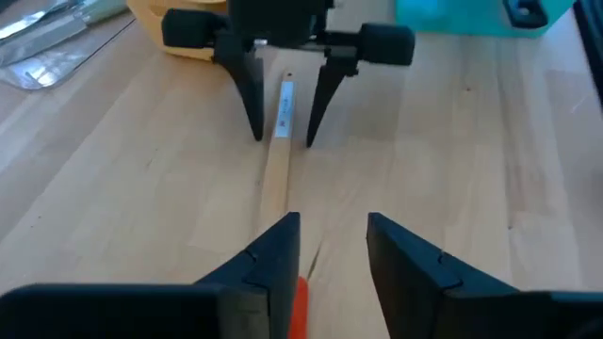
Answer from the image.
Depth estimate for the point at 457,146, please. Looks like 0.275 m.
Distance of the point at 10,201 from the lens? Somewhere near 0.254 m.
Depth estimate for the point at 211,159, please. Roughly 0.273 m.
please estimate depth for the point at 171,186 0.259 m or so.
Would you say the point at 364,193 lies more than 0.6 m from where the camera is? no
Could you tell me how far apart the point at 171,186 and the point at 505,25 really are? Just about 0.389 m.
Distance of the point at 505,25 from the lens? It's 0.337 m away.
